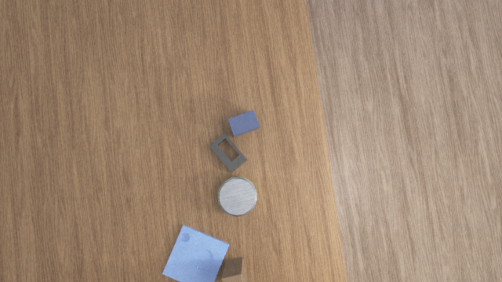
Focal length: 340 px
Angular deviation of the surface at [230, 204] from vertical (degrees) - 90 deg
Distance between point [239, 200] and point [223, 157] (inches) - 4.0 inches
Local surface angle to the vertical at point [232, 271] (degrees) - 0 deg
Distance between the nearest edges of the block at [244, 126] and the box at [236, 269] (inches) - 10.5 inches
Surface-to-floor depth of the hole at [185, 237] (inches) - 0.3 inches
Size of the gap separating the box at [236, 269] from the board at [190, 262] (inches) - 0.3 inches
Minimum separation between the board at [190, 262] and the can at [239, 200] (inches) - 2.5 inches
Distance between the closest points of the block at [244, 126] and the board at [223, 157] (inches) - 0.4 inches
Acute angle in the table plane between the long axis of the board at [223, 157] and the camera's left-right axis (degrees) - 50 deg
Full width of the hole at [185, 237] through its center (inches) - 0.7 inches
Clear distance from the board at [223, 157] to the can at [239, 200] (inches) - 0.4 inches
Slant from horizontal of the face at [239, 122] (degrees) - 0 deg
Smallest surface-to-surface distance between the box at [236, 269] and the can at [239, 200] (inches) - 3.6 inches
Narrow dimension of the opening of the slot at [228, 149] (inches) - 0.9 inches
